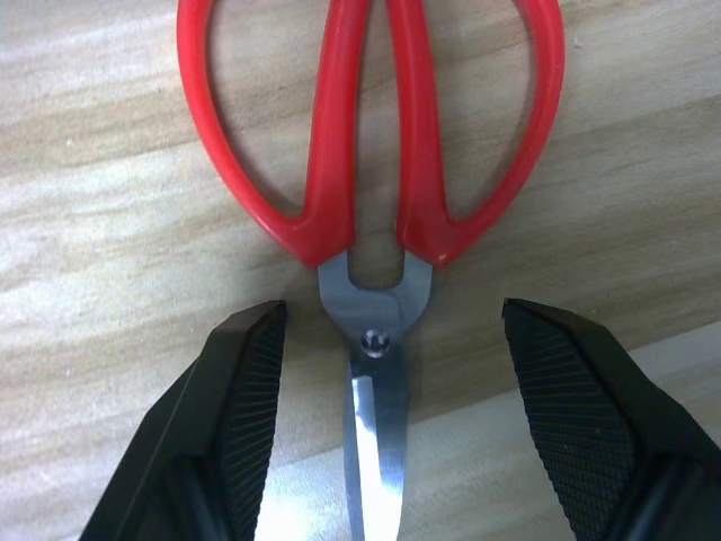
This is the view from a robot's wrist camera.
What's the distance to the surface at (599, 86) from the camera position?
(a) 0.11 m
(b) 0.19 m
(c) 0.07 m
(a)
depth from camera for the surface at (65, 125)
(a) 0.02 m
(b) 0.22 m
(c) 0.05 m
(d) 0.10 m
(d)
The surface at (461, 185) and the surface at (65, 125): distance?
(a) 0.09 m
(b) 0.19 m
(a)
depth of the surface at (461, 185)
(a) 0.06 m
(b) 0.11 m
(b)
Based on this photo, what's the distance between the surface at (398, 339) and the surface at (544, 307)?
(a) 0.02 m
(b) 0.08 m
(c) 0.05 m
(d) 0.03 m
(d)
How far is it from the surface at (359, 281) over to the surface at (599, 86)?
(a) 0.04 m
(b) 0.17 m
(c) 0.36 m
(d) 0.08 m
(d)
From this vantage point, how far off is the surface at (398, 34)?
(a) 0.10 m
(b) 0.21 m
(c) 0.45 m
(d) 0.04 m
(a)
I'd like the distance from the camera to the surface at (398, 339).
(a) 0.10 m
(b) 0.19 m
(a)
